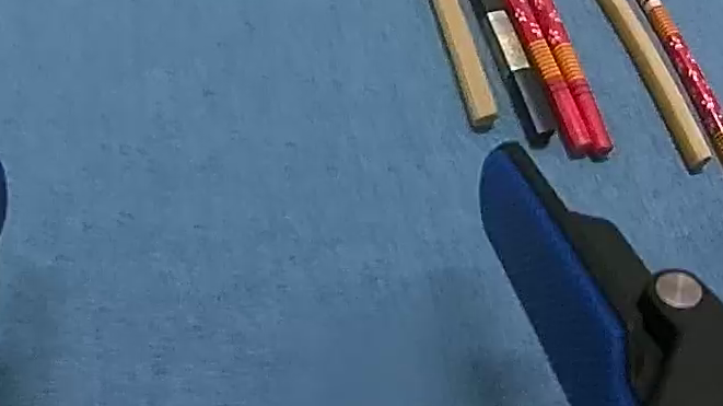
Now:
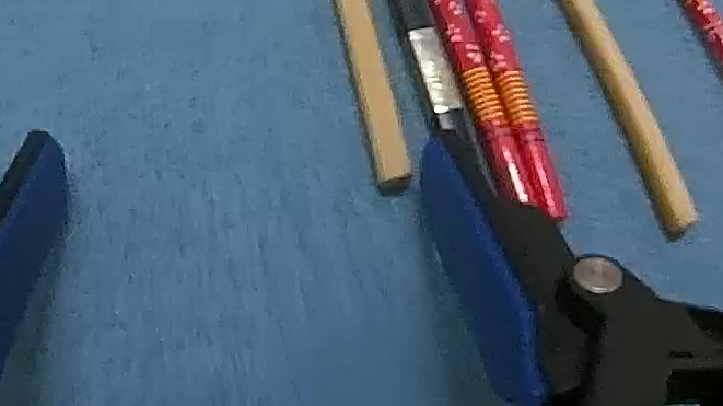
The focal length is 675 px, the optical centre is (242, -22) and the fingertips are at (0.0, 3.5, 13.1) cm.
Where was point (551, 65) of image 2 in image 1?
[593, 42]
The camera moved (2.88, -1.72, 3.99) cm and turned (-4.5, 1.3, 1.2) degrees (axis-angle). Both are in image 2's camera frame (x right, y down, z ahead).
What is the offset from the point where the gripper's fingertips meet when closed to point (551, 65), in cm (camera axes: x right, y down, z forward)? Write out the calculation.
In image 1: (593, 42)
Lens distortion: significant, but it mostly cancels in the depth
With the camera's turn undone = (593, 42) rotated by (4.5, -1.3, -1.2) degrees = (573, -19)
Shift in y = -19 − 65 = -84 px
Pixels from centre = -19 − (-22) = 3 px
Depth = (focal length × move down − pixels from centre × move ahead) / shift = (675 × (-1.72) − 3 × 3.99) / (-84) = (-1161 − 11.97) / (-84) = -1172.97 / (-84) = 14.0 cm
Right of the camera ≈ 6.9 cm
Down from the camera ≈ 1.9 cm
Offset = (right, down, depth) − fingertips = (6.9, 1.9, 14.0) − (0.0, 3.5, 13.1) = (6.9, -1.6, 0.9) cm
Between the fingers? no
